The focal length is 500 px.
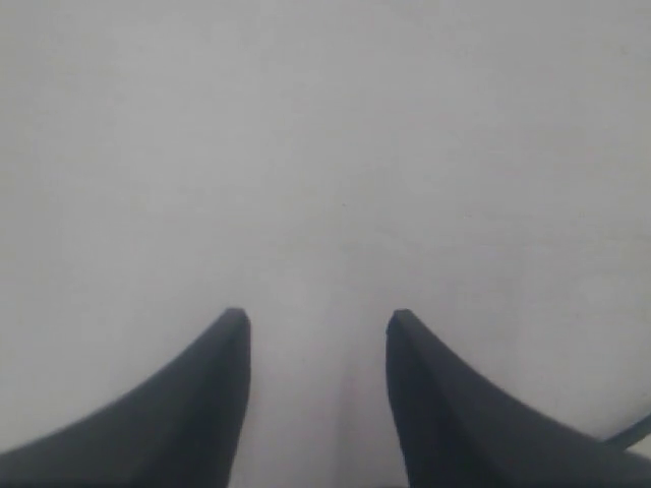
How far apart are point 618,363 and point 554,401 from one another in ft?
0.14

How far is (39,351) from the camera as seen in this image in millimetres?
235

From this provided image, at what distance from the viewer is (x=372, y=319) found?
0.819 ft

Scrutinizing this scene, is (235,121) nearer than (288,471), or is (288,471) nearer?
(288,471)

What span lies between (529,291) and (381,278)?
3.00 inches

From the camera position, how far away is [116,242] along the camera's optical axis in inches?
10.06

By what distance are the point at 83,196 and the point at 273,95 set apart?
0.383ft

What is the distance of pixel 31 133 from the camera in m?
0.27

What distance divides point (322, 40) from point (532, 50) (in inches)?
5.14

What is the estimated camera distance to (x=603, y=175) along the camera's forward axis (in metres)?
0.29

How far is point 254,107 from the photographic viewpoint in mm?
288

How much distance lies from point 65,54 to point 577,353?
320 millimetres

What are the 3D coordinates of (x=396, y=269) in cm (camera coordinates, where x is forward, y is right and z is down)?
(25.9, 3.8, 2.5)

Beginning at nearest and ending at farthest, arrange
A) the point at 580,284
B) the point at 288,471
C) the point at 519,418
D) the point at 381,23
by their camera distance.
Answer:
the point at 519,418, the point at 288,471, the point at 580,284, the point at 381,23

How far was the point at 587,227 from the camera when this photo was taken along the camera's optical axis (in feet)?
0.90

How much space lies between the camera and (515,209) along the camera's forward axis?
27.6 cm

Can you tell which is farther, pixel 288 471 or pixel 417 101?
pixel 417 101

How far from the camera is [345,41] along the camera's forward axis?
1.011 ft

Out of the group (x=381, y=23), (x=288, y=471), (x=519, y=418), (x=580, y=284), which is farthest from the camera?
(x=381, y=23)

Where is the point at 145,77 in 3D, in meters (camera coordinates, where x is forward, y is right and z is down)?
(0.290, -0.102, -0.083)

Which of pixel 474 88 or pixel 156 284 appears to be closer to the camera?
pixel 156 284

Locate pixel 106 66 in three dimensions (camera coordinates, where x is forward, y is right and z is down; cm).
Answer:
(29.1, -12.5, -8.9)

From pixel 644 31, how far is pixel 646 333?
0.650 ft
